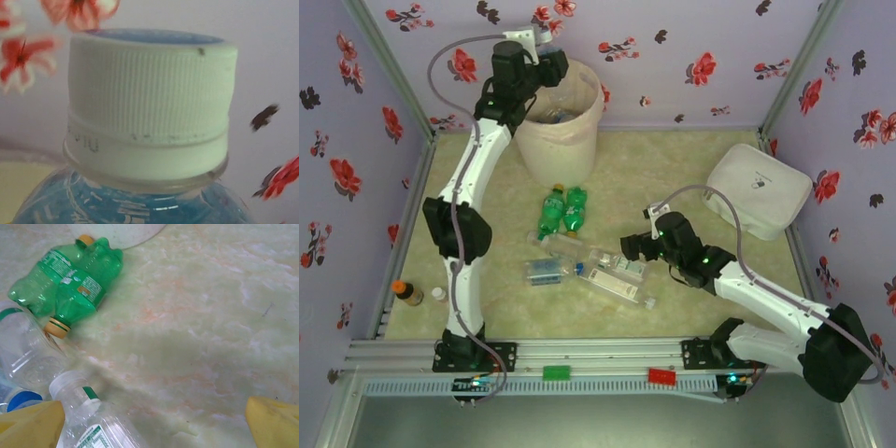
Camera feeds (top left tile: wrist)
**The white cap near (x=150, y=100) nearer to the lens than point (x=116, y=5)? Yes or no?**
Yes.

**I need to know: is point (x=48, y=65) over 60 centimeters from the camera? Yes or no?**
No.

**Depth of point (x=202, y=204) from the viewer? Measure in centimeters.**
Approx. 7.3 centimeters.

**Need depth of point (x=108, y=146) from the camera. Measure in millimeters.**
Approx. 65 millimeters.

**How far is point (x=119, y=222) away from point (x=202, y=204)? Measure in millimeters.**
Approx. 20 millimeters.

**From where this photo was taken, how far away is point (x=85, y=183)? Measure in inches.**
Approx. 3.0 inches.

